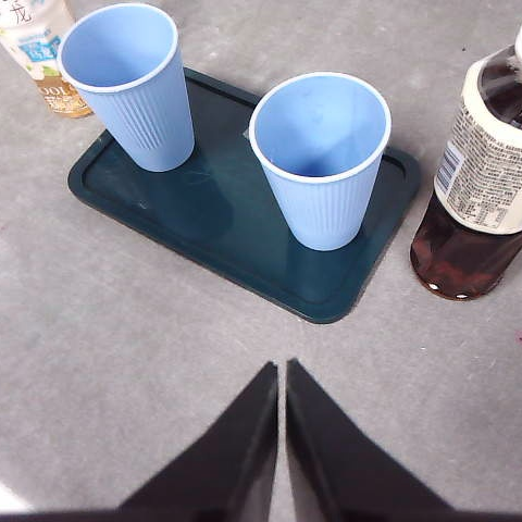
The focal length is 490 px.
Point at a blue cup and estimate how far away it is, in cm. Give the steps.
Pixel: (120, 54)
Endpoints: (99, 118), (178, 51)
Size in the image = sqrt((178 - 99)^2 + (118 - 51)^2) = 104 px
Physical size: about 7.4 cm
Depth = focal length * physical size / size in the image = 490 * 7.4 / 104 = 34.9 cm
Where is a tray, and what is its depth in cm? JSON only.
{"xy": [211, 209], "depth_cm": 39.9}
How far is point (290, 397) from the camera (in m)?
0.101
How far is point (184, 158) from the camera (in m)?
0.419
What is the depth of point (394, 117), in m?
0.426
